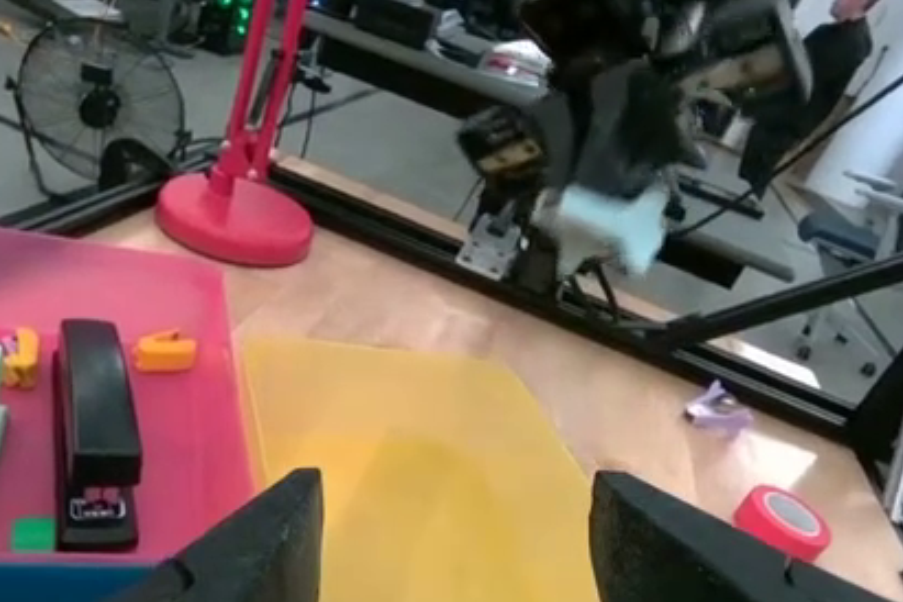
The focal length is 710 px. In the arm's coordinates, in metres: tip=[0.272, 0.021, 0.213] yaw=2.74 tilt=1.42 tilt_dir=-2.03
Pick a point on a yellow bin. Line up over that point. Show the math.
Yellow bin: at (425, 513)
Going straight down, the gripper lands: below the picture
Offset right in the picture ≈ 0.081 m
Offset up in the picture ≈ 0.251 m
Picture right, in the arm's axes = (cos(yaw), sin(yaw)) = (cos(2.74), sin(2.74)) = (-0.920, 0.391)
Picture up, in the arm's axes = (-sin(yaw), cos(yaw)) = (-0.391, -0.920)
Move = offset right × picture right + offset up × picture up = 0.081 × (-0.920, 0.391) + 0.251 × (-0.391, -0.920) = (-0.173, -0.199) m
New position = tip + move = (0.272, 0.021) + (-0.173, -0.199) = (0.099, -0.178) m
Distance to move = √((-0.173)² + (-0.199)²) = 0.264 m
Lined up before moving (within 0.02 m)? 0.264 ≥ 0.02, so no
